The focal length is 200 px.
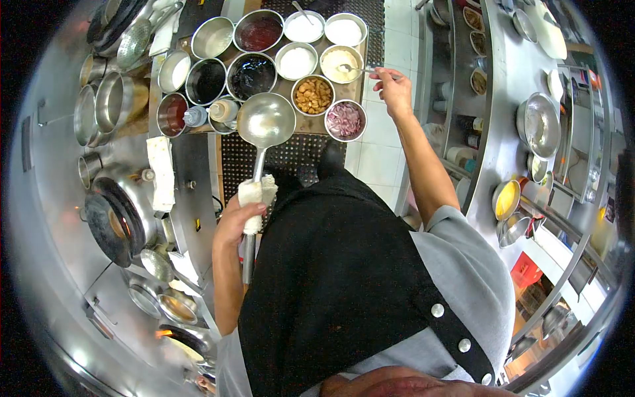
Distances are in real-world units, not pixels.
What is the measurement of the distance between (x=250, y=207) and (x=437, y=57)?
4.475ft

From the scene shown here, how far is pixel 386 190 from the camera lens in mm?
1569

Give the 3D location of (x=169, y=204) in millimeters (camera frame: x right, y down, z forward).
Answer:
(-627, 17, 673)

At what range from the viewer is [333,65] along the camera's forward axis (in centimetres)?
50.8

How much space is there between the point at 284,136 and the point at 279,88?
25.1 cm

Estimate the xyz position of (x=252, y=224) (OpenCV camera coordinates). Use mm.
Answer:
(-132, 47, 381)

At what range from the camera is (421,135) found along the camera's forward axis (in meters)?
0.388

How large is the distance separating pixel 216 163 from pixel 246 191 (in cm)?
129.9

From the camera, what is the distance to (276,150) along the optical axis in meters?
1.409

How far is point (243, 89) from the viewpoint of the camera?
50.6 cm

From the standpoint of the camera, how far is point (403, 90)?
0.380 meters

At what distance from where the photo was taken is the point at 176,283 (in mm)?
864

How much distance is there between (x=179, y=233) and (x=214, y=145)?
893 millimetres

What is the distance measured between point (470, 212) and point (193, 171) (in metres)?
1.250

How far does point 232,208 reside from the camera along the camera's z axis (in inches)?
15.15

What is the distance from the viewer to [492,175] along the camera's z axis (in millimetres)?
574

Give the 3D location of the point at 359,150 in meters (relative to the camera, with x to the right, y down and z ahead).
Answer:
(0.280, -0.362, 1.438)

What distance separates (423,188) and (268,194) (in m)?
0.337
